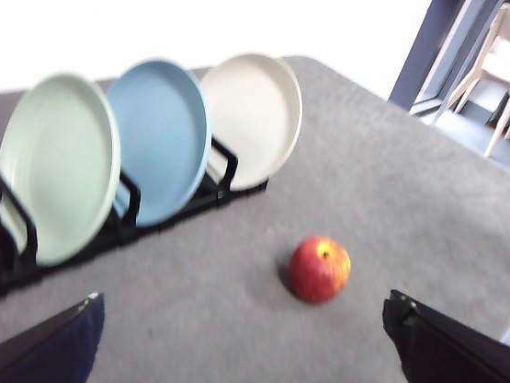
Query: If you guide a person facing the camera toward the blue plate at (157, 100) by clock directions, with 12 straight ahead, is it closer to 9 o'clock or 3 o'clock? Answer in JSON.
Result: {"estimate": "3 o'clock"}
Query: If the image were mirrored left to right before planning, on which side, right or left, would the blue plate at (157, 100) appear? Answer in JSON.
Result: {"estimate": "right"}
